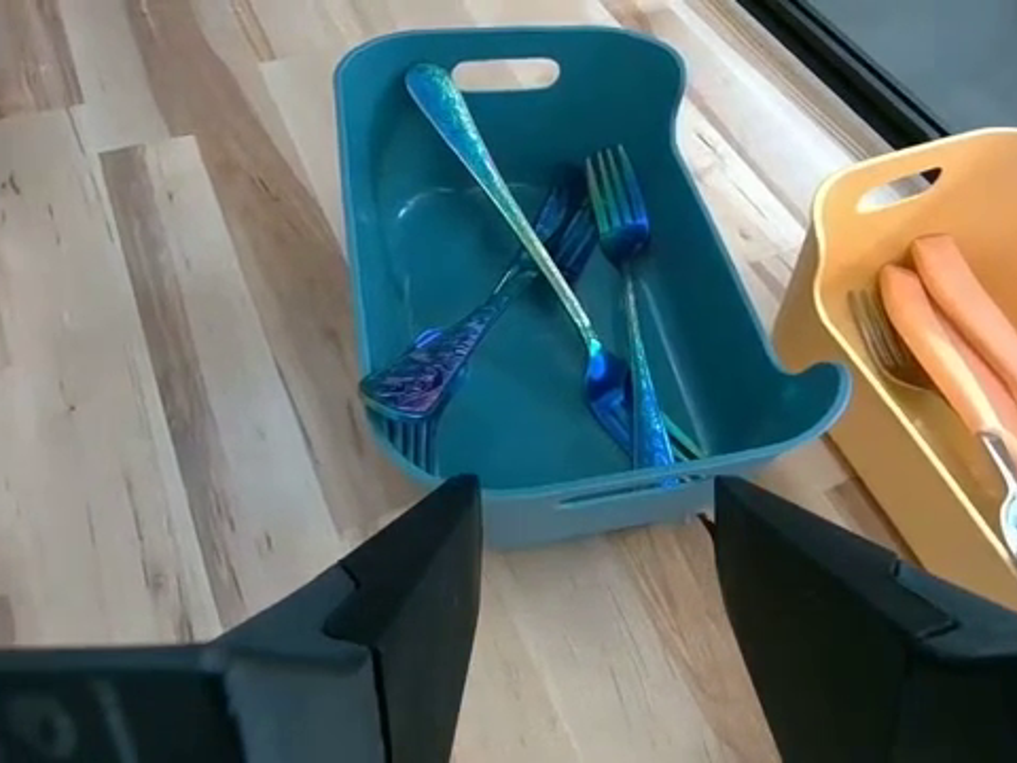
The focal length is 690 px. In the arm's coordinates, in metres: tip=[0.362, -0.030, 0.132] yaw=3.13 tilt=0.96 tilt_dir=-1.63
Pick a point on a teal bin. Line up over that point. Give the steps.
Teal bin: pixel (528, 276)
Spot straight below the gripper: (539, 679)
Gap right in the image ≈ -0.009 m
Gap up in the image ≈ 0.143 m
Image right, in the arm's axes = (cos(yaw), sin(yaw)) = (cos(3.13), sin(3.13)) = (-1.000, 0.012)
Image up, in the arm's axes = (-sin(yaw), cos(yaw)) = (-0.012, -1.000)
Move = gap right × image right + gap up × image up = -0.009 × (-1.000, 0.012) + 0.143 × (-0.012, -1.000) = (0.007, -0.143) m
Goal = tip + move = (0.362, -0.030) + (0.007, -0.143) = (0.369, -0.173) m
Distance to move = √(0.007² + (-0.143)²) = 0.143 m
Lined up already (within 0.02 m)? 0.143 ≥ 0.02, so no
